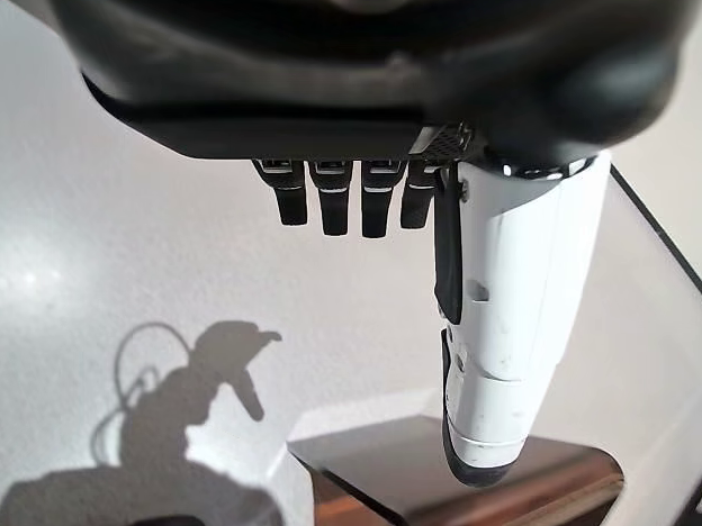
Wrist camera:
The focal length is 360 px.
In this image, the depth of the surface at <676, 163> is roughly 1280 mm.
The camera is separated from the surface at <96, 424> by 504 mm.
The surface at <45, 92> is at a depth of 692 mm.
The z-distance from the camera to the surface at <271, 463> is 561 mm.
The surface at <144, 280> is at a depth of 606 mm.
The surface at <272, 326> lies at roughly 653 mm from the camera.
The 3D distance between the surface at <96, 424> and the surface at <144, 280> comes to 217 mm.
From the lens, the surface at <95, 181> is about 650 mm away.
